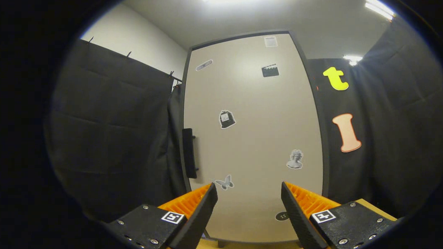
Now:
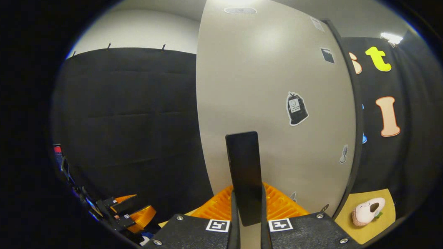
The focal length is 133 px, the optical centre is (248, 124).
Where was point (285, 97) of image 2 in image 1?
[219, 113]
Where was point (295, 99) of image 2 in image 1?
[226, 114]
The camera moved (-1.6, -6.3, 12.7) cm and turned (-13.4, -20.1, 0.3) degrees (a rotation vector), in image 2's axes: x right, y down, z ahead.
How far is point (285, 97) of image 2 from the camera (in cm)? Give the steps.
Same point in image 1: (219, 113)
Lens distortion: too large to triangulate
Depth ≈ 17.5 cm
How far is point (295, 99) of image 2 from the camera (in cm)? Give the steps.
Same point in image 1: (226, 114)
Lens distortion: too large to triangulate
Depth ≈ 17.9 cm
